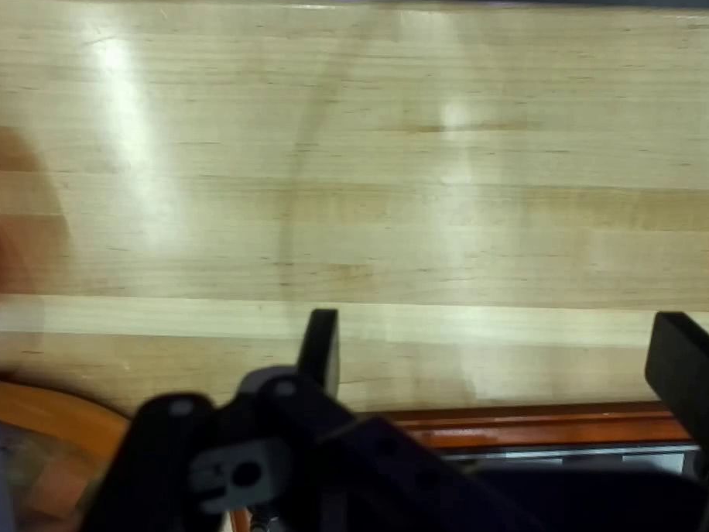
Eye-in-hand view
**Question:** Say the depth of pixel (225,290).
**Answer:** 14.8 inches

**Question:** Work out how far pixel (363,400) is from the camera's viewpoint.
**Answer:** 15.5 inches

**Question:** I'm wondering how far pixel (192,344) is from pixel (556,461).
**Answer:** 10.0 inches

**Question:** Does pixel (6,272) lie beyond 10 inches of the camera?
**Answer:** yes

**Question:** Report the depth value at pixel (556,461).
**Answer:** 14.5 inches

**Question:** Now find how far pixel (225,290) is from pixel (363,400).
**Answer:** 4.7 inches

**Question:** How far is pixel (171,190) from me, looking through this camera?
**Answer:** 14.1 inches

